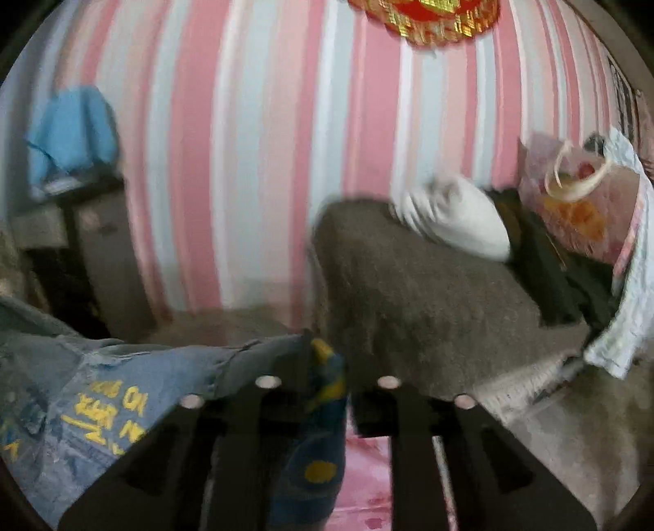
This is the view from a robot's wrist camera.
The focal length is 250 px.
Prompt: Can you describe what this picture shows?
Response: A gripper reaches over denim fabric with yellow lettering in a room with a striped wall, where clothes and a bag are piled on a grey-brown covered piece of furniture.

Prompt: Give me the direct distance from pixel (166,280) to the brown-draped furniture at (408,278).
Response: 79.4 cm.

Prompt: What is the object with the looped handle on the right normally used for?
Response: Carrying things

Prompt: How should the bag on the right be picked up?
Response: Grip it by its pale looped handle and lift gently so the contents don't spill.

